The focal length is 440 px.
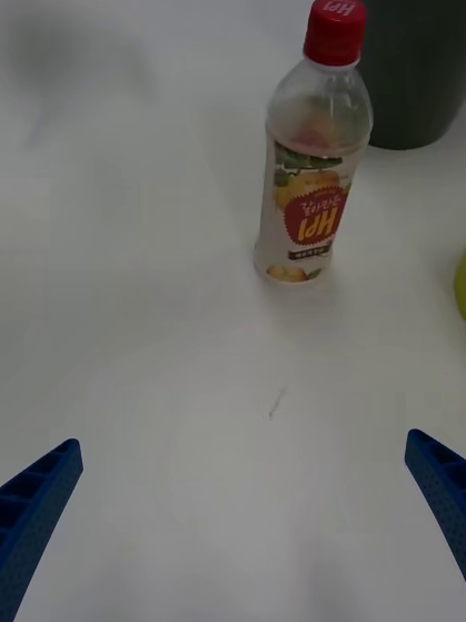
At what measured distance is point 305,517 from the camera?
27.6 cm

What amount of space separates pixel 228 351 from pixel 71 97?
377 millimetres

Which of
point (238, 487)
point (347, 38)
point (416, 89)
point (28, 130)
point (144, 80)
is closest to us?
point (347, 38)

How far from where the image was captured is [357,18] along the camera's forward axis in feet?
0.718

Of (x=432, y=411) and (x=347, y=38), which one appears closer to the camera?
(x=347, y=38)

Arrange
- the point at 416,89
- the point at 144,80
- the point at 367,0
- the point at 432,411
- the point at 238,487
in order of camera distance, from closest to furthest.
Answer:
the point at 238,487
the point at 432,411
the point at 367,0
the point at 416,89
the point at 144,80

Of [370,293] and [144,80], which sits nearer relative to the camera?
[370,293]

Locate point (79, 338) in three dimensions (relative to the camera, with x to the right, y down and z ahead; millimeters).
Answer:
(-118, 21, 337)

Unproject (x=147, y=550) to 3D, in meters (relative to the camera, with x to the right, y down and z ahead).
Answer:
(-0.052, 0.144, 0.259)

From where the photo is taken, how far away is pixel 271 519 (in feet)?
0.901

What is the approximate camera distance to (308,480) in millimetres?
290

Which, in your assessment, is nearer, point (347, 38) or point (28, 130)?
point (347, 38)

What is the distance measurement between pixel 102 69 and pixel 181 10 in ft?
0.628

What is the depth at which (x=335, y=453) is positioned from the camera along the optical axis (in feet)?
0.988

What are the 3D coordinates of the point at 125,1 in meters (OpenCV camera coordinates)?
(-0.159, -0.456, 0.654)

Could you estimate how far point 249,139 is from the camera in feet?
1.616

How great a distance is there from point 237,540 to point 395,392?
15.8 centimetres

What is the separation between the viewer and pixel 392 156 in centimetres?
48.4

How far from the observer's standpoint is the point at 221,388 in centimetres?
32.3

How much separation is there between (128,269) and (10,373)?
12.4 centimetres

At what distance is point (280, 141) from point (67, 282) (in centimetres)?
20.9

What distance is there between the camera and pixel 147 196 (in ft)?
1.416

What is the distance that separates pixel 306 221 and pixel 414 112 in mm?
235
